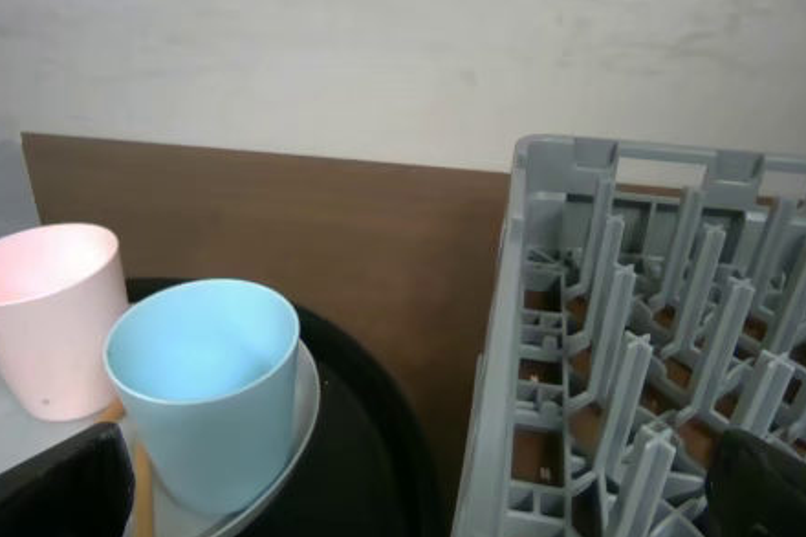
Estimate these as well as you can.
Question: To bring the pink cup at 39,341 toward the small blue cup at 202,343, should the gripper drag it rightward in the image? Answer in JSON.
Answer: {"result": "yes"}

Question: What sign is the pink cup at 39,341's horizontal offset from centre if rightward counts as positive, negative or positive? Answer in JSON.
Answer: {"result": "negative"}

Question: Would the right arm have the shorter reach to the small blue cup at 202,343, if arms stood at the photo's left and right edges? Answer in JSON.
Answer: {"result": "no"}

